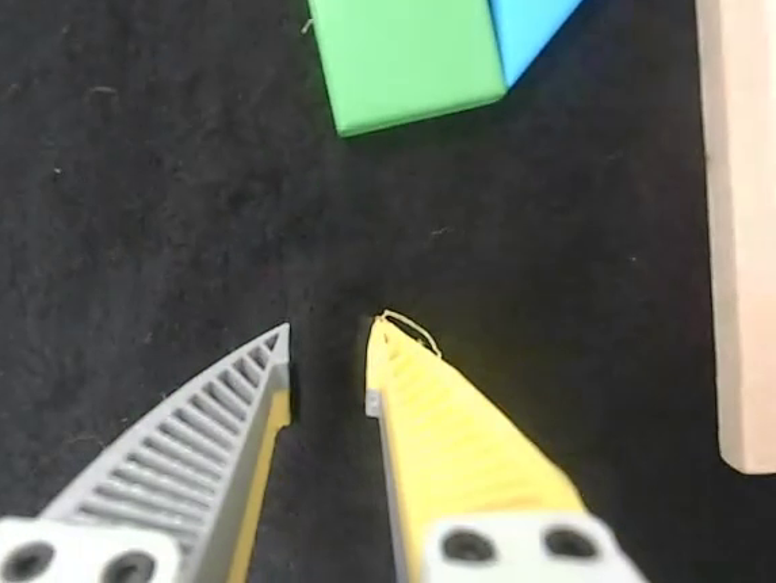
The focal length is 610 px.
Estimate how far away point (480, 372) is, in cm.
13.8
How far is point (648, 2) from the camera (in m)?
0.130
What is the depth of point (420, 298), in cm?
13.6
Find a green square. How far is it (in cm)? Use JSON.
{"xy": [400, 7], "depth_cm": 12.1}
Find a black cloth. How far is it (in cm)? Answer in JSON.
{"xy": [137, 190], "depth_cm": 13.5}
